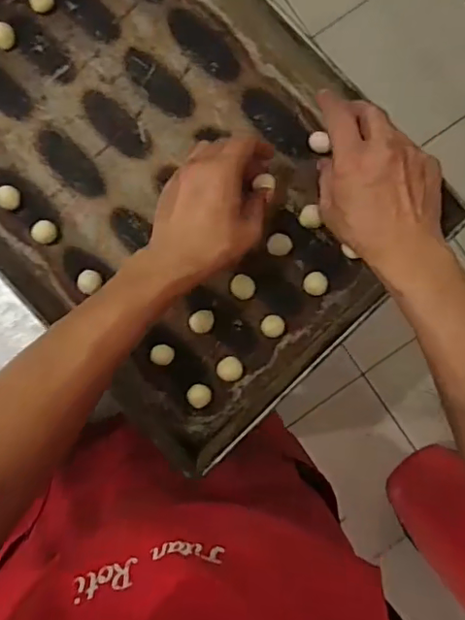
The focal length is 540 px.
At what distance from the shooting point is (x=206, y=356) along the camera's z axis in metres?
0.56

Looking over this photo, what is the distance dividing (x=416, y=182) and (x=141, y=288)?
236 mm

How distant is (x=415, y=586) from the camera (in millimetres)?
1435

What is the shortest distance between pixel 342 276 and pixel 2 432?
354 mm

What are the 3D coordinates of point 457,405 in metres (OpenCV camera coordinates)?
(0.165, 0.068, 0.426)

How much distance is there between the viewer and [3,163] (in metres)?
0.53

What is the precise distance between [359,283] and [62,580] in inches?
14.62

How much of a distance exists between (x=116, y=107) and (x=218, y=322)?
0.25 metres

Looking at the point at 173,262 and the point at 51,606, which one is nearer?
the point at 51,606

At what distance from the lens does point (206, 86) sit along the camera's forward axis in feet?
1.79

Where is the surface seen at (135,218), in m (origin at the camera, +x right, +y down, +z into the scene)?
(-0.101, -0.095, 0.544)

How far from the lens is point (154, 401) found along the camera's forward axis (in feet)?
1.83

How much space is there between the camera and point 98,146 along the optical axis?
541mm

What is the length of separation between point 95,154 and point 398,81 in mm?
1294

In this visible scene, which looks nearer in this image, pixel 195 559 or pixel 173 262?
pixel 195 559

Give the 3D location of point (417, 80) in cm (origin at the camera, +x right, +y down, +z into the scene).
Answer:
(52.4, -66.2, 155.0)

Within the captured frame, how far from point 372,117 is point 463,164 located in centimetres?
118.8

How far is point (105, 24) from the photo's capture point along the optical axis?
1.747 feet

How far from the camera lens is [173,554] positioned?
0.34 metres

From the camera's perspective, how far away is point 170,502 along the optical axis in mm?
476
